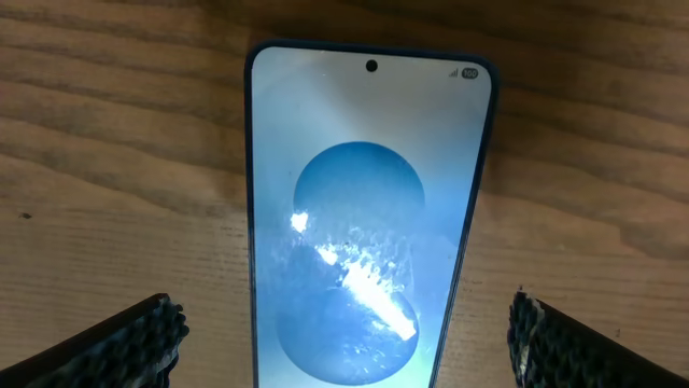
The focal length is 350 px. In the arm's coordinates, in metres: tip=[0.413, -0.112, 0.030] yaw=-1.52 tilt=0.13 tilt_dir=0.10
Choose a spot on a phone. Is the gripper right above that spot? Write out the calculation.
Phone: pixel (361, 216)
Where the gripper would land: (345, 262)
Gap right in the picture ≈ 0.005 m
Gap up in the picture ≈ 0.018 m
Picture right, in the arm's axes = (cos(yaw), sin(yaw)) = (cos(-1.52), sin(-1.52)) = (0.051, -0.999)
Picture up, in the arm's axes = (-sin(yaw), cos(yaw)) = (0.999, 0.051)
Move = gap right × picture right + gap up × picture up = 0.005 × (0.051, -0.999) + 0.018 × (0.999, 0.051) = (0.018, -0.004) m
Goal = tip + move = (0.413, -0.112) + (0.018, -0.004) = (0.431, -0.116) m
Distance to move = √(0.018² + (-0.004)²) = 0.018 m
Lined up (within 0.02 m)? 0.018 < 0.02, so yes
